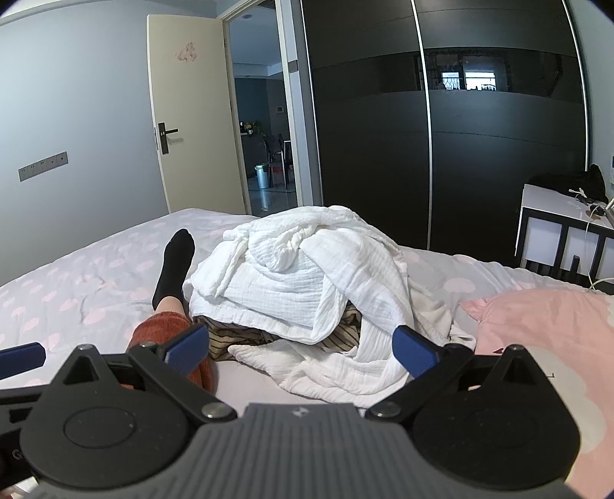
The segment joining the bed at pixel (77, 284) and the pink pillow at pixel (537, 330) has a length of one hundred nineteen centimetres.
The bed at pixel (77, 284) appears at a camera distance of seventy-three centimetres.
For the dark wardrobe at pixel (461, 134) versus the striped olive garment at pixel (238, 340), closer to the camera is the striped olive garment.
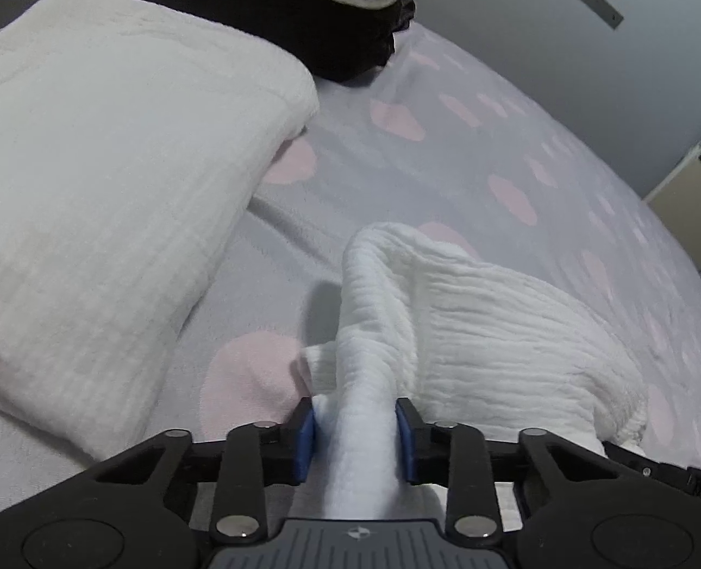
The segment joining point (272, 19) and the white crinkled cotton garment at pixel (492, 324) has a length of thirty-four centimetres.
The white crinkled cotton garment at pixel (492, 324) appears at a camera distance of fifteen centimetres.
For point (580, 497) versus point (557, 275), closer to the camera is point (580, 497).
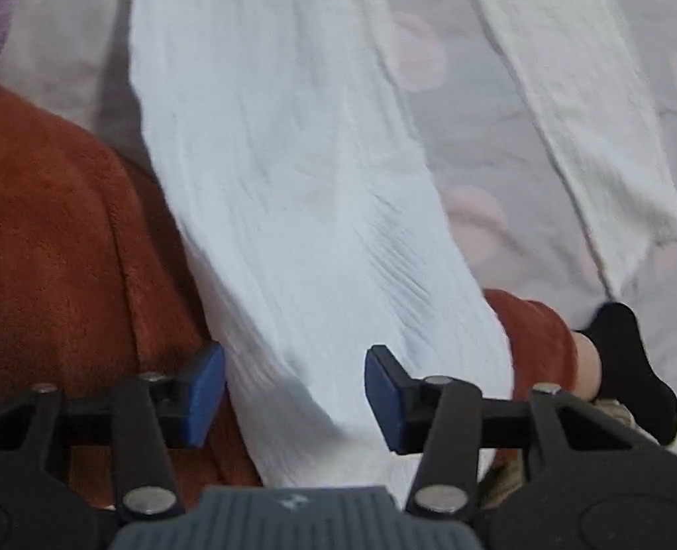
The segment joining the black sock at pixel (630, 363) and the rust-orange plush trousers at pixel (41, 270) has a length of fifty-three centimetres.
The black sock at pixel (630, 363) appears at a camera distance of forty-six centimetres.
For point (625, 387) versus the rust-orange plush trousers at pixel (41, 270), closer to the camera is the rust-orange plush trousers at pixel (41, 270).
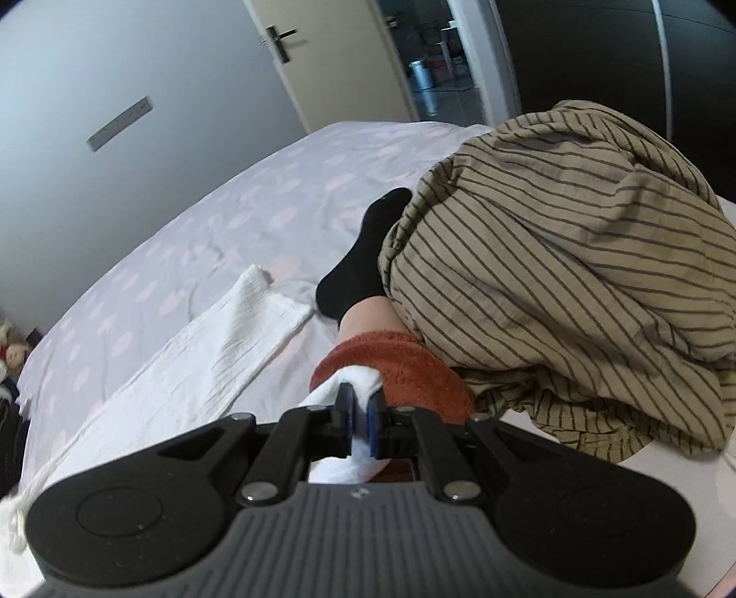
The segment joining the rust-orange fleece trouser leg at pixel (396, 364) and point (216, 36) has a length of two hundred nine centimetres.
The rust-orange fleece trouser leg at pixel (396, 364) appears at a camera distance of twenty-five centimetres.
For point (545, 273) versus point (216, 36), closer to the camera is point (545, 273).
